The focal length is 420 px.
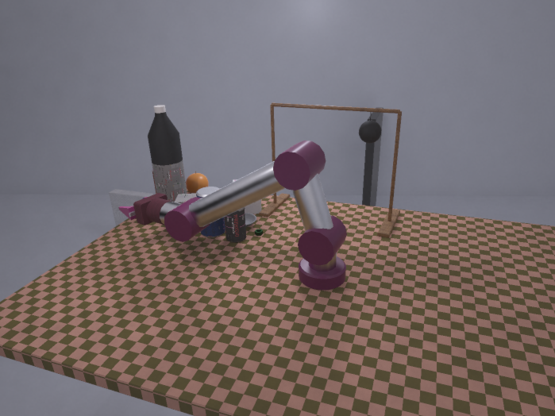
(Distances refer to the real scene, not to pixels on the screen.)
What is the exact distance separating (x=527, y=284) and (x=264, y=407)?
0.62 m

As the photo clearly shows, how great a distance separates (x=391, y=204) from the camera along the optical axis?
43.78 inches

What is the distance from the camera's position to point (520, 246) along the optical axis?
39.96 inches

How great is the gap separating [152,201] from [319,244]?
17.28 inches

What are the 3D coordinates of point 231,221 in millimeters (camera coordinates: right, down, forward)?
(-115, 33, 1040)

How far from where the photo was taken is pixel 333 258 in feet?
2.85

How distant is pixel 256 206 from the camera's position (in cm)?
121.8

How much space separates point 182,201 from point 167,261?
8.03 inches

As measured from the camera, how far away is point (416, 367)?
0.67 meters

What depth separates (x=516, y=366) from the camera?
66.9 centimetres

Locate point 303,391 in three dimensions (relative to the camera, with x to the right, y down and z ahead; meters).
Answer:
(0.040, 0.281, 0.633)

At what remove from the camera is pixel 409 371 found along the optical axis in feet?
2.18

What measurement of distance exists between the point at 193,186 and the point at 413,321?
0.82 meters

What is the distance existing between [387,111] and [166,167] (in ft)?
2.01

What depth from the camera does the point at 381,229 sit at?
108.9cm

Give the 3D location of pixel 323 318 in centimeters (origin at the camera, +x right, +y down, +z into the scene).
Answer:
(8.7, 21.0, 78.9)

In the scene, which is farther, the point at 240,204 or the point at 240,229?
the point at 240,229

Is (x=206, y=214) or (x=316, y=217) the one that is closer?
(x=316, y=217)

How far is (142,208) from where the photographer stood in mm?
1009

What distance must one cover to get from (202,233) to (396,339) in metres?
0.58
